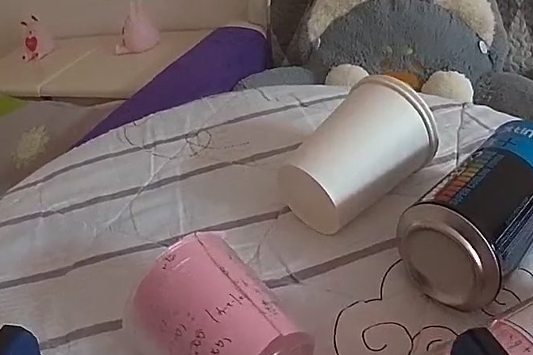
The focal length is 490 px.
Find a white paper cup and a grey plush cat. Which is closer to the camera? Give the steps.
White paper cup: at (359, 158), depth ≈ 28.3 cm
Grey plush cat: at (403, 31), depth ≈ 82.0 cm
Compare the depths: 28.3 < 82.0
Closer to the camera: white paper cup
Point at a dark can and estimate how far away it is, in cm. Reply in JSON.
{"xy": [486, 218], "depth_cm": 21.2}
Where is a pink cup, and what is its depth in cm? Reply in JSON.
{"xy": [220, 337], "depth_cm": 18.9}
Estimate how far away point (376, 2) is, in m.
0.847
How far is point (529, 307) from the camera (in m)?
0.165
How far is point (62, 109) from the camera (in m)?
1.180
